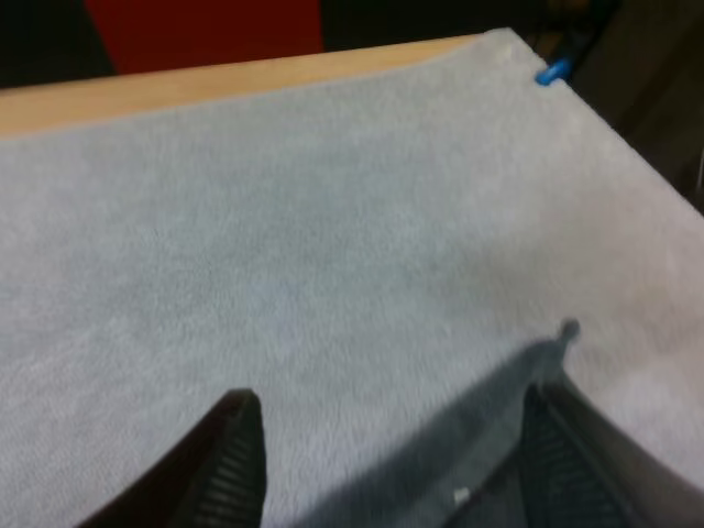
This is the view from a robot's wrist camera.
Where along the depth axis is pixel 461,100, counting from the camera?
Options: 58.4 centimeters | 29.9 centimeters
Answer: 58.4 centimeters
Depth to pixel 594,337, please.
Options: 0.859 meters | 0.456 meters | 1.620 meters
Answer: 0.456 meters
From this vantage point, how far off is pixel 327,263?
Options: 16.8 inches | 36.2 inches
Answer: 16.8 inches
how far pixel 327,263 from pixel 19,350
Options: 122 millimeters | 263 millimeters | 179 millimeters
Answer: 179 millimeters
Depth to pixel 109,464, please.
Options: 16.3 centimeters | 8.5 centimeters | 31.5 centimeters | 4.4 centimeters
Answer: 31.5 centimeters
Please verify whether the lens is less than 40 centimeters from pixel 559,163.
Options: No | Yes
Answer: No
